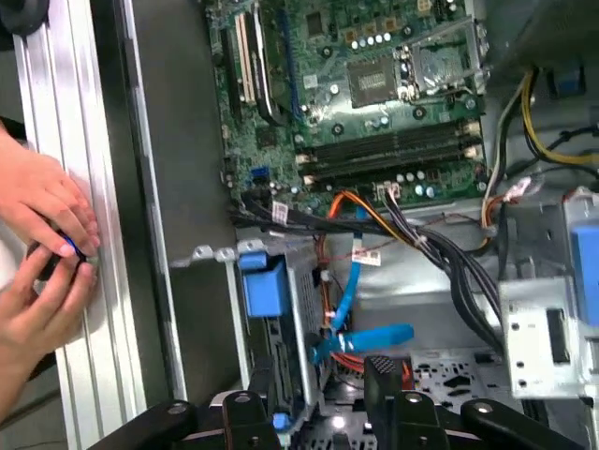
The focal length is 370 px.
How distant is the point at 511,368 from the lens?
7.52 inches

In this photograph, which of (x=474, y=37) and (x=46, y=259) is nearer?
(x=474, y=37)

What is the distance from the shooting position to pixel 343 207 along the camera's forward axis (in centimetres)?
33.4

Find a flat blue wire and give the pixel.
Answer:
(367, 337)

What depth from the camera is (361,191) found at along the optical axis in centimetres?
33.8

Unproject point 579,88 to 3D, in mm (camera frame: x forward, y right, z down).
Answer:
(305, 235, -117)

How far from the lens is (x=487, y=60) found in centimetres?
29.2

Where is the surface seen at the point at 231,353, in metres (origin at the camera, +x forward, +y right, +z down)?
(0.344, -0.061, 0.116)

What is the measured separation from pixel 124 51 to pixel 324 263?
20.8 centimetres

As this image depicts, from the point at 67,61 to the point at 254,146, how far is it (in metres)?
0.288

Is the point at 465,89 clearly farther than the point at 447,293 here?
No

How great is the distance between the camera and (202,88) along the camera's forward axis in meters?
0.356

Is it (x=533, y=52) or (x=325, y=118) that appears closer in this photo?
(x=533, y=52)

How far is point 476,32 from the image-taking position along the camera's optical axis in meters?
0.296

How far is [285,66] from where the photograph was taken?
1.126 ft

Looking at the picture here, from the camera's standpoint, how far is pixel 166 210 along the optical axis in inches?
9.77

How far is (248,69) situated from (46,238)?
284mm

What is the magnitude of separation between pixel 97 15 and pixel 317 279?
236 millimetres
